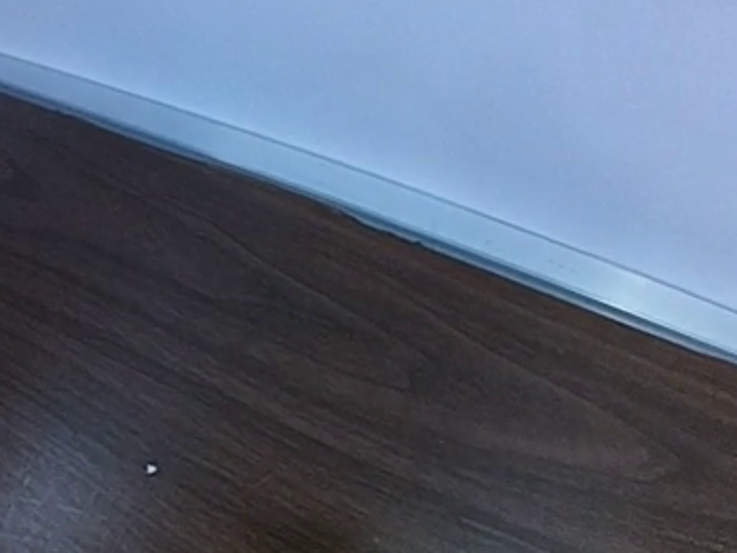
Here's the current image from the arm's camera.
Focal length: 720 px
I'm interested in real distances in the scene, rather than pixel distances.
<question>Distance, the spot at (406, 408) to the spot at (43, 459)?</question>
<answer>14.4 centimeters</answer>
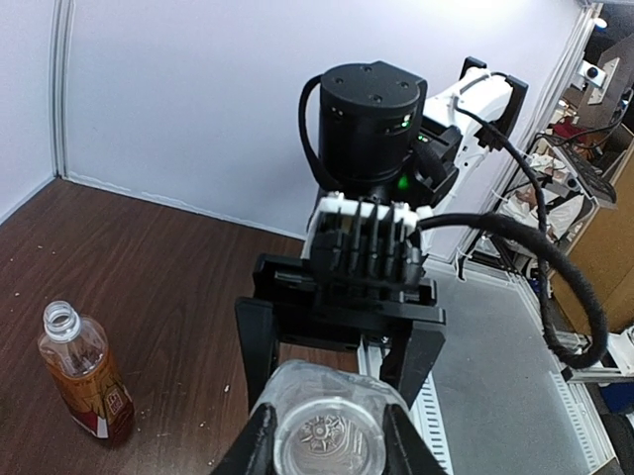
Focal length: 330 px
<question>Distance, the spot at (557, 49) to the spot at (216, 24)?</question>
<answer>67.6 centimeters</answer>
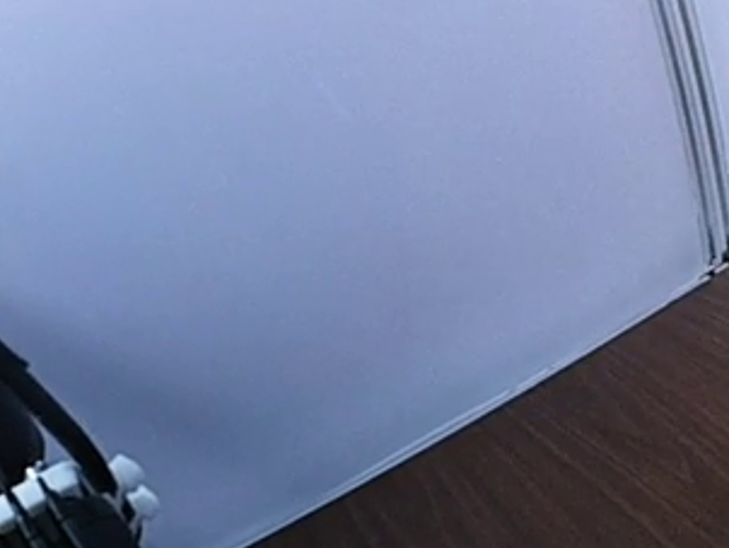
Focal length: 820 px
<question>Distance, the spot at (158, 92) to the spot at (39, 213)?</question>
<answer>12.8 centimeters</answer>
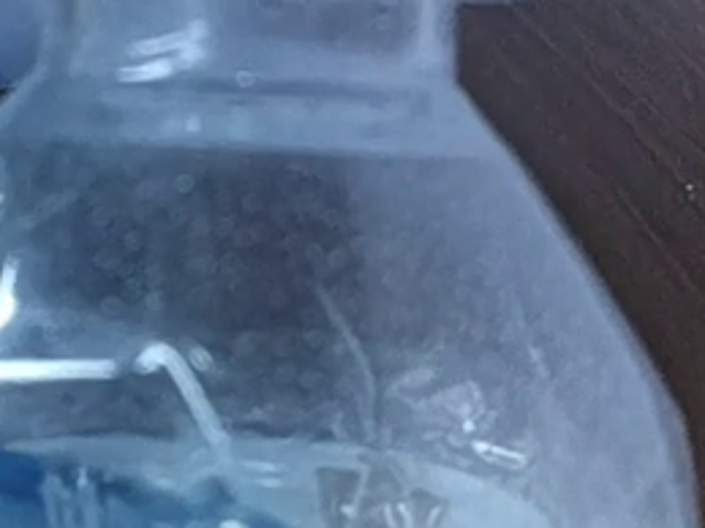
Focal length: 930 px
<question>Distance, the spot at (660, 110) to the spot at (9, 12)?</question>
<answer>48.5 centimeters</answer>
